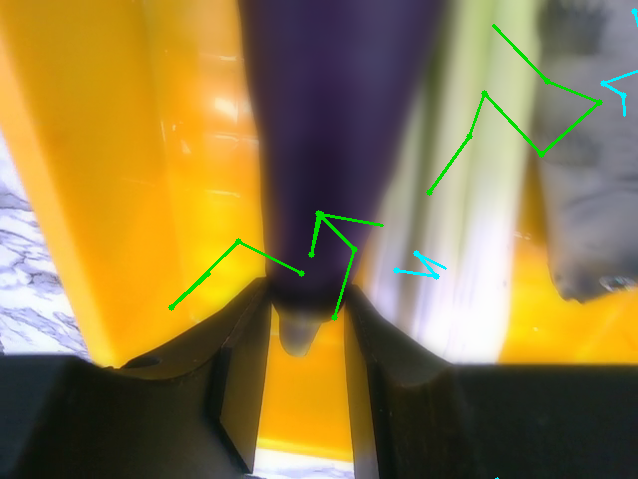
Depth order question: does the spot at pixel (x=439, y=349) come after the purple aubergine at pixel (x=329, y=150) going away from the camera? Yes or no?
Yes.
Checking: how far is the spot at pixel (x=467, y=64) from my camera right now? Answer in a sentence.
The camera sees the spot at pixel (x=467, y=64) at a depth of 0.112 meters.
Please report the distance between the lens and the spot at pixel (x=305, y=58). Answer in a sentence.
The range from the camera to the spot at pixel (x=305, y=58) is 0.082 meters.
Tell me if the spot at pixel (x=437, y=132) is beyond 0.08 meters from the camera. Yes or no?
Yes.
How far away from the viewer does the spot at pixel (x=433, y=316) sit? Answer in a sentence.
The camera depth at the spot at pixel (x=433, y=316) is 0.152 meters.
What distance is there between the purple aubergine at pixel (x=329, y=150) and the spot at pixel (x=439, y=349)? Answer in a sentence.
The purple aubergine at pixel (x=329, y=150) and the spot at pixel (x=439, y=349) sit about 0.101 meters from each other.
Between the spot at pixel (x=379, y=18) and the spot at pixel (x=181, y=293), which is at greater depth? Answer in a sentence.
Checking the spot at pixel (x=379, y=18) against the spot at pixel (x=181, y=293), the farther from the camera turns out to be the spot at pixel (x=181, y=293).
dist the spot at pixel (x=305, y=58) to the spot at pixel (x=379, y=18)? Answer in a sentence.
The distance from the spot at pixel (x=305, y=58) to the spot at pixel (x=379, y=18) is 0.017 meters.
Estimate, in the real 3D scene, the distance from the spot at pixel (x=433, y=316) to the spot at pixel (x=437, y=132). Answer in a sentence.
The direct distance between the spot at pixel (x=433, y=316) and the spot at pixel (x=437, y=132) works out to 0.070 meters.
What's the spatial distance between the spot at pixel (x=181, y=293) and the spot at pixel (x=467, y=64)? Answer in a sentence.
Between the spot at pixel (x=181, y=293) and the spot at pixel (x=467, y=64), the distance is 0.169 meters.
